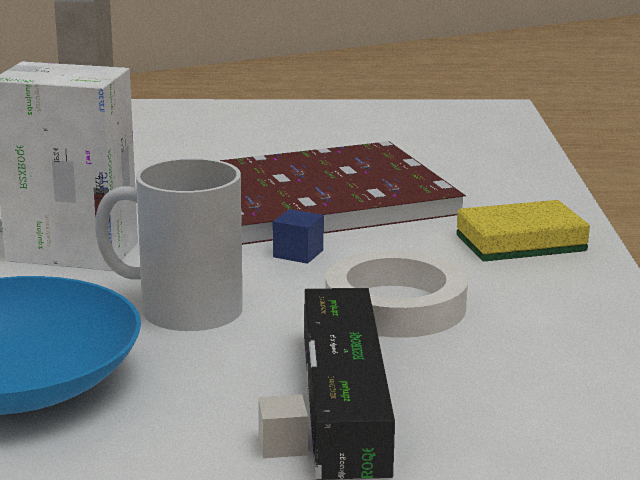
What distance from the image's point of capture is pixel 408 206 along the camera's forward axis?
44.98 inches

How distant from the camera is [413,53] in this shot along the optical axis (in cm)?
480.5

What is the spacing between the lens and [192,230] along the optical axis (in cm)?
91.0

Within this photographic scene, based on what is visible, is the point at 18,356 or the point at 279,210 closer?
the point at 18,356

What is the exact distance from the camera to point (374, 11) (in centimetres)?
487.4

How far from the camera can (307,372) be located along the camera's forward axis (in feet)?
2.852

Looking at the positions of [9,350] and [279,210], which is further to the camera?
[279,210]

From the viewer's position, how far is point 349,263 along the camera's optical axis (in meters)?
0.998

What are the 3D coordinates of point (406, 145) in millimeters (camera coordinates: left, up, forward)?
(-91, 100, 1352)

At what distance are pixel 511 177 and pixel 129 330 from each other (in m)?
0.516

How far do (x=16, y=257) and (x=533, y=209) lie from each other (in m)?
0.439

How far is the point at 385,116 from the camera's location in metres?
1.449

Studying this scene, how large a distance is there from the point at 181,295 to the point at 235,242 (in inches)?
2.17

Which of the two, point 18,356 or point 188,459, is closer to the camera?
point 188,459

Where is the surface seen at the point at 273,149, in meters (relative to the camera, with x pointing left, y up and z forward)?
(0.048, 0.094, 1.335)

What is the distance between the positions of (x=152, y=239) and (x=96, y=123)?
12.7cm

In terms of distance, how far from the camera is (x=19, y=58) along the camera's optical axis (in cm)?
429.9
